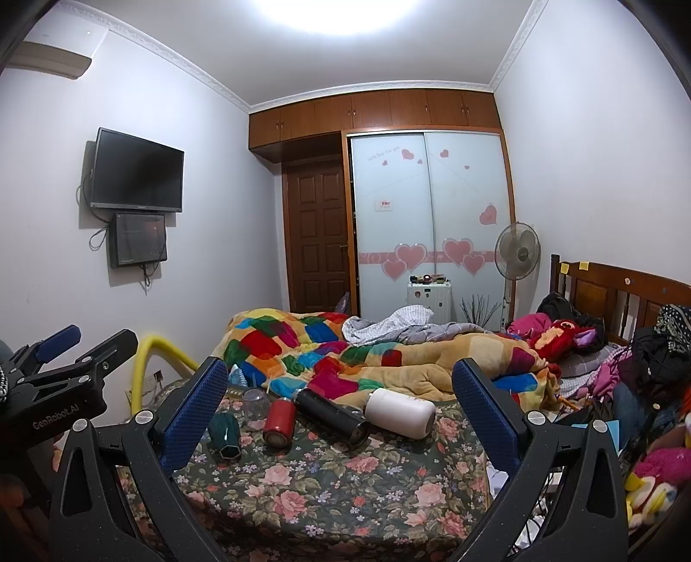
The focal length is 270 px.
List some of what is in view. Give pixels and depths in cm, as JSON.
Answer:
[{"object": "patchwork quilt", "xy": [346, 350], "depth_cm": 110.2}]

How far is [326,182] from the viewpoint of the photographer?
293.3 cm

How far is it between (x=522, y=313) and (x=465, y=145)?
5.198 ft

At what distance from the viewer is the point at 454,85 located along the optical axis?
72.24 inches

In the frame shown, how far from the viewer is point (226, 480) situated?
36.7 centimetres

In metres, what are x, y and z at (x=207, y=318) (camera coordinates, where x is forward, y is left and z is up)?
(1.884, 0.992, -0.251)

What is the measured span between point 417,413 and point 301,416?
0.276m

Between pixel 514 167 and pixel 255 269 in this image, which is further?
pixel 255 269

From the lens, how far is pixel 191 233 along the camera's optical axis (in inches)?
66.87

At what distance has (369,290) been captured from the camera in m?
2.422

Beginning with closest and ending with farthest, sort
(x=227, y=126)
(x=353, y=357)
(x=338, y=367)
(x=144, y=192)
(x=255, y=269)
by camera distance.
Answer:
(x=338, y=367) → (x=353, y=357) → (x=144, y=192) → (x=227, y=126) → (x=255, y=269)

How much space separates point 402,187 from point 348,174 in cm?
49.9

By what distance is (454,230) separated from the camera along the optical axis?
2.145 metres

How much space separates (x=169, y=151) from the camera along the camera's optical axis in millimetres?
1308

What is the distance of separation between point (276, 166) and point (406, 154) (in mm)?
1654

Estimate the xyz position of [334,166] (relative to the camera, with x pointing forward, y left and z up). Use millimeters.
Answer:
(2879, 17, 1379)

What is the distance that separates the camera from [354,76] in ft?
6.214
